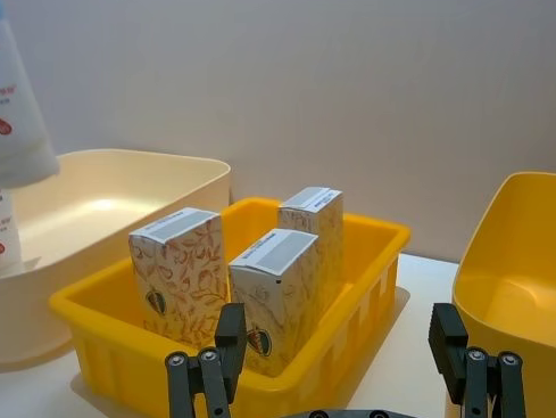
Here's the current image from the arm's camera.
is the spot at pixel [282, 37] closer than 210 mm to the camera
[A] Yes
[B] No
B
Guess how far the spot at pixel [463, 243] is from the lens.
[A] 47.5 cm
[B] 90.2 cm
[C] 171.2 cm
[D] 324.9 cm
A
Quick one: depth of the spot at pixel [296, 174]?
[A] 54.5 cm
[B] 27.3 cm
A
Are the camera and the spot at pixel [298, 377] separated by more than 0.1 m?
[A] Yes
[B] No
A
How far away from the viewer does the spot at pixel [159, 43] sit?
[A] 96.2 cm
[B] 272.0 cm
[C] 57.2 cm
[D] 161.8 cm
C
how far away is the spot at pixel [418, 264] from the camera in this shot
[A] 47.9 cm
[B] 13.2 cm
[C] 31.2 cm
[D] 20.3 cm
A
